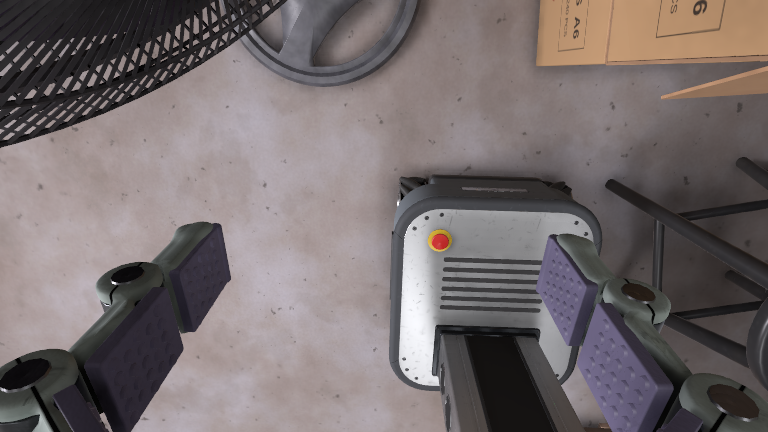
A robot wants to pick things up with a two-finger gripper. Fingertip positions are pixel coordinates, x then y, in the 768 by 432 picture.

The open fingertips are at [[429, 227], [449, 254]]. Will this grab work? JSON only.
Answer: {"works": true}

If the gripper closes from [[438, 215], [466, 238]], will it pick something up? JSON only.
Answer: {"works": false, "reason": "misses"}

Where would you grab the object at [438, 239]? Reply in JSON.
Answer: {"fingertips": [[426, 244], [454, 237]]}

